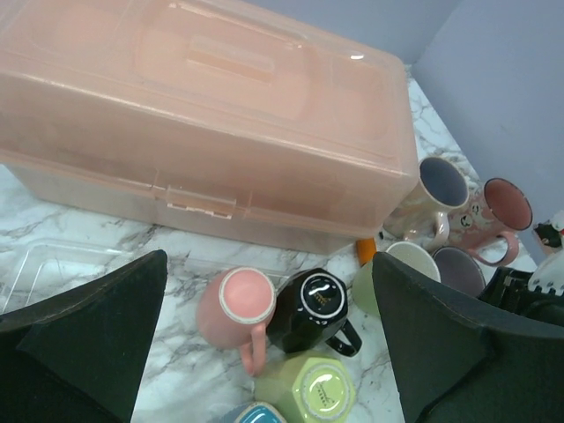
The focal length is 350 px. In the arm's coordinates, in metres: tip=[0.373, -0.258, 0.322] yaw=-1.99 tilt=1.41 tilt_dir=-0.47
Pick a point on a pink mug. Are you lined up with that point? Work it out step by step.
Pink mug: at (238, 303)
Where the gripper would land if lowered vertically: (198, 358)
Offset right in the picture: about 0.023 m
Offset up in the picture: about 0.037 m
Picture right, in the arm's axes = (cos(yaw), sin(yaw)) = (cos(-1.99), sin(-1.99)) = (-0.407, -0.913)
Picture up, in the arm's axes = (-sin(yaw), cos(yaw)) = (0.913, -0.407)
Move = offset right * picture right + offset up * picture up = 0.023 * (-0.407, -0.913) + 0.037 * (0.913, -0.407) = (0.024, -0.036) m
Target = tip + move = (0.373, -0.258) + (0.024, -0.036) = (0.397, -0.294) m
Distance to move = sqrt(0.024^2 + (-0.036)^2) = 0.043 m
Lined up (within 0.02 m)? 0.043 >= 0.02, so no
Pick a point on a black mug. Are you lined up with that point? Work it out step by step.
Black mug: at (312, 304)
Where the gripper would land if lowered vertically: (198, 358)
Offset right in the picture: about 0.096 m
Offset up in the picture: about 0.038 m
Picture right, in the arm's axes = (cos(yaw), sin(yaw)) = (cos(-1.99), sin(-1.99)) = (-0.407, -0.913)
Picture up, in the arm's axes = (-sin(yaw), cos(yaw)) = (0.913, -0.407)
Move = offset right * picture right + offset up * picture up = 0.096 * (-0.407, -0.913) + 0.038 * (0.913, -0.407) = (-0.004, -0.103) m
Target = tip + move = (0.373, -0.258) + (-0.004, -0.103) = (0.369, -0.361) m
Distance to move = sqrt((-0.004)^2 + (-0.103)^2) = 0.103 m
Lined up (within 0.02 m)? 0.103 >= 0.02, so no
